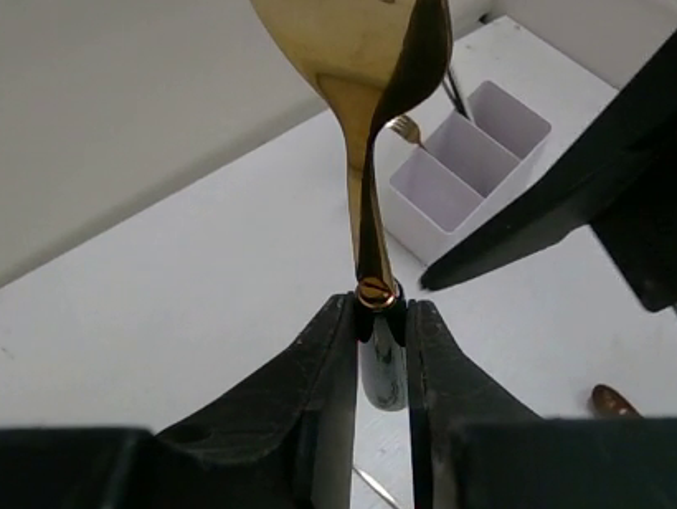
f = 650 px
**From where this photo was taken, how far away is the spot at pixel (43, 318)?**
63.5 cm.

